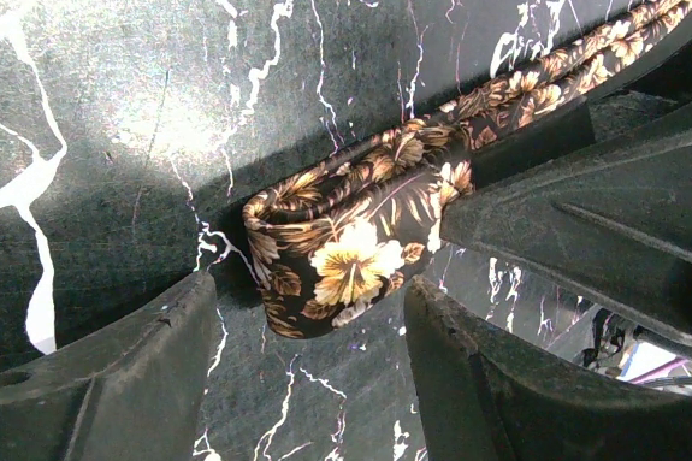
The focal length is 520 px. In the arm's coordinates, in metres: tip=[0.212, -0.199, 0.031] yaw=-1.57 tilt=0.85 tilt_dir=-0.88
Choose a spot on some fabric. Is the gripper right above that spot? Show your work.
Fabric: pixel (341, 225)
Where the gripper would land: (307, 283)
Offset right in the image ≈ 0.005 m
Offset up in the image ≈ 0.019 m
Image right, in the arm's axes = (cos(yaw), sin(yaw)) = (cos(-1.57), sin(-1.57)) = (0.001, -1.000)
Image up, in the arm's axes = (-sin(yaw), cos(yaw)) = (1.000, 0.001)
Move = offset right × image right + offset up × image up = 0.005 × (0.001, -1.000) + 0.019 × (1.000, 0.001) = (0.019, -0.005) m
Goal = tip + move = (0.212, -0.199) + (0.019, -0.005) = (0.231, -0.204) m
Length of the move = √(0.019² + (-0.005)²) = 0.01965 m
Lined up (within 0.02 m)? 0.01965 < 0.02, so yes
